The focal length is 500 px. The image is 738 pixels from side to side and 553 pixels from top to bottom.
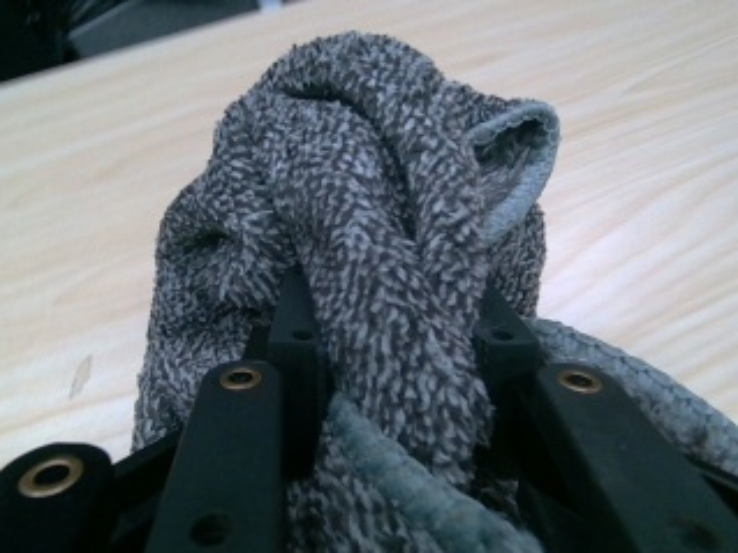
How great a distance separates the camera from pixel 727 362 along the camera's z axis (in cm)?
17.4

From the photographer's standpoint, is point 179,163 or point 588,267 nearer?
point 588,267

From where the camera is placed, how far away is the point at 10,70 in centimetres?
121.6

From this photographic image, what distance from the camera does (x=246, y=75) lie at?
28.1cm

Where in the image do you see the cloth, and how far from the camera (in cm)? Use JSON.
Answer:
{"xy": [371, 232], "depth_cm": 8.0}

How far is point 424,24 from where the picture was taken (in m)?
0.302

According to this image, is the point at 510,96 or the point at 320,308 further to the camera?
the point at 510,96

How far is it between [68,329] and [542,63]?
26.4cm

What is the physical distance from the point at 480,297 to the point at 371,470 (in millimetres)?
32

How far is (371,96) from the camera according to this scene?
0.094 meters

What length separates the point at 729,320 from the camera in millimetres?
182

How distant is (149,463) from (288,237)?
1.83 inches

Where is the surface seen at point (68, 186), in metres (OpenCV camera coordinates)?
(-0.148, -0.044, 0.236)

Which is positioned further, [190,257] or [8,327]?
[8,327]

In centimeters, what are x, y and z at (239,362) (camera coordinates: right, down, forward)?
(-1.9, 1.3, 7.4)

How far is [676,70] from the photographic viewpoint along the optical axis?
0.866ft

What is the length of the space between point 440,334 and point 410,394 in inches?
0.40

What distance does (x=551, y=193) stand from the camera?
219 mm
